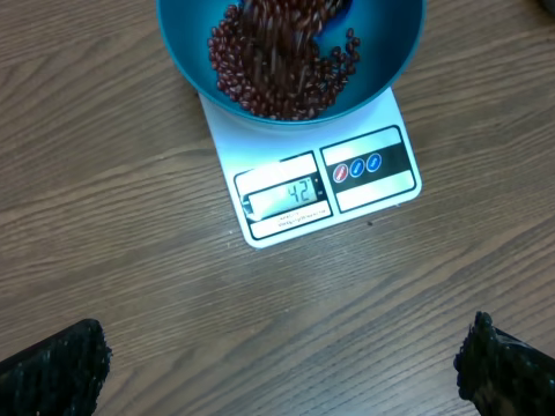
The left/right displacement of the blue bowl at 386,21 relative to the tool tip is 7.0 cm to the right.
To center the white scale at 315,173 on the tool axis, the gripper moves 1.9 cm to the right and 3.6 cm down.
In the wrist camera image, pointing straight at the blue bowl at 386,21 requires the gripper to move up.
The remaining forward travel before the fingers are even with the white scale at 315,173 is 21.4 cm.
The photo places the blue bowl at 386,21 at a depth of 27.2 cm.
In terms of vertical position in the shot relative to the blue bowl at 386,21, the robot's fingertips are further down.
